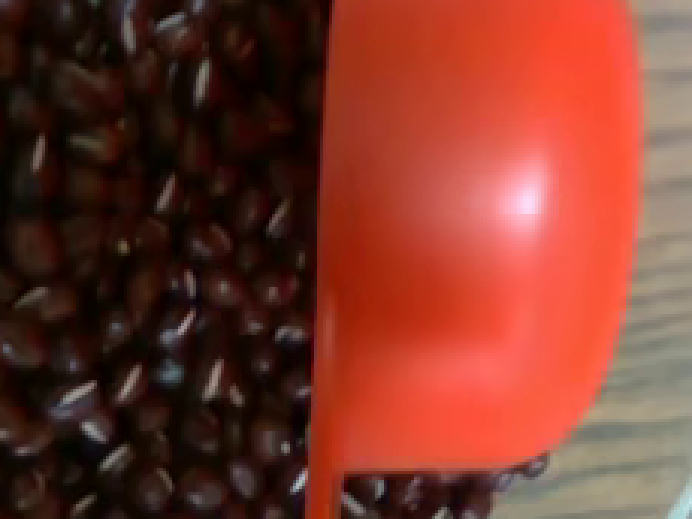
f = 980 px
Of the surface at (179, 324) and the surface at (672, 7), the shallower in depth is the surface at (179, 324).
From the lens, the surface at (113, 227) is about 12.4cm away.
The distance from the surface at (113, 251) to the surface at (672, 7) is 11.4cm.
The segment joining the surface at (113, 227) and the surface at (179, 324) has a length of 1.6cm.
